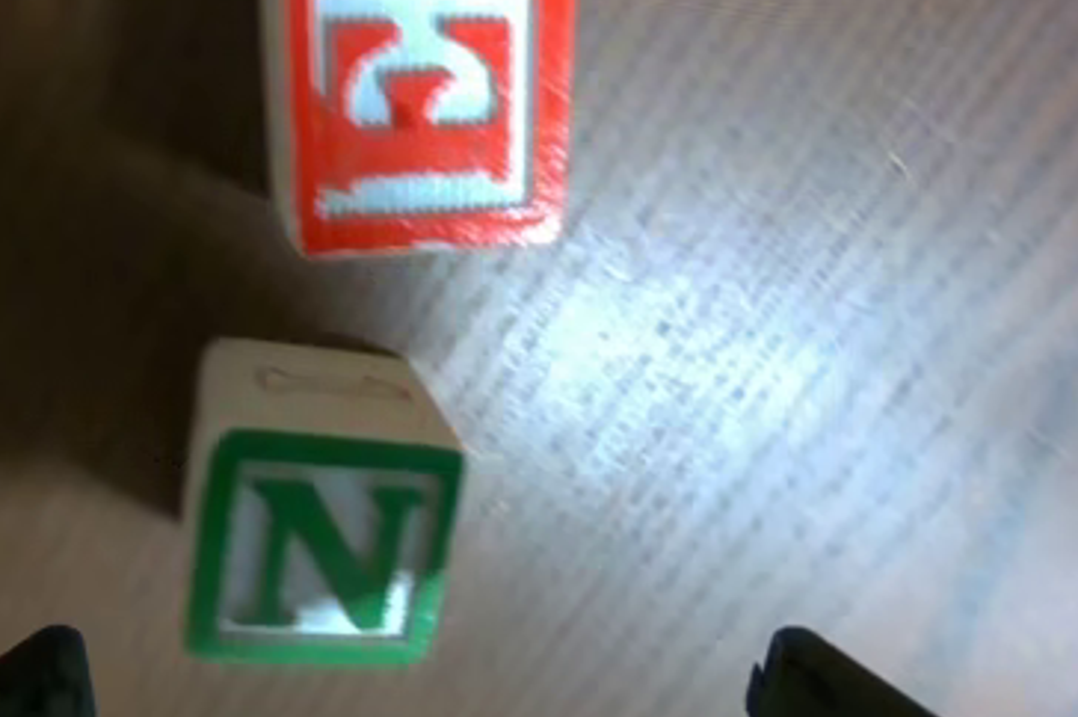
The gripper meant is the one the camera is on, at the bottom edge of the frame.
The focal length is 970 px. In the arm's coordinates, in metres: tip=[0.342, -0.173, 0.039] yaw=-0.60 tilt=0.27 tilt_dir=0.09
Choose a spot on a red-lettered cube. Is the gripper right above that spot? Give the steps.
Red-lettered cube: pixel (419, 31)
Going straight down, the gripper lands at: (376, 592)
Offset right in the image ≈ 0.004 m
Offset up in the image ≈ 0.062 m
Image right, in the arm's axes = (cos(yaw), sin(yaw)) = (cos(-0.60), sin(-0.60)) = (0.825, -0.565)
Image up, in the arm's axes = (-sin(yaw), cos(yaw)) = (0.565, 0.825)
Move = offset right * image right + offset up * image up = 0.004 * (0.825, -0.565) + 0.062 * (0.565, 0.825) = (0.038, 0.049) m
New position = tip + move = (0.342, -0.173) + (0.038, 0.049) = (0.380, -0.124) m
Length of the move = sqrt(0.038^2 + 0.049^2) = 0.062 m
Lined up (within 0.02 m)? 0.062 >= 0.02, so no
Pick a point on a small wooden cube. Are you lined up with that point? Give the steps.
Small wooden cube: pixel (327, 463)
Going straight down, the gripper lands at: (376, 592)
Offset right in the image ≈ -0.005 m
Offset up in the image ≈ 0.017 m
Image right, in the arm's axes = (cos(yaw), sin(yaw)) = (cos(-0.60), sin(-0.60)) = (0.825, -0.565)
Image up, in the arm's axes = (-sin(yaw), cos(yaw)) = (0.565, 0.825)
Move = offset right * image right + offset up * image up = -0.005 * (0.825, -0.565) + 0.017 * (0.565, 0.825) = (0.005, 0.017) m
New position = tip + move = (0.342, -0.173) + (0.005, 0.017) = (0.347, -0.156) m
Length of the move = sqrt(0.005^2 + 0.017^2) = 0.018 m
Lined up (within 0.02 m)? 0.018 < 0.02, so yes
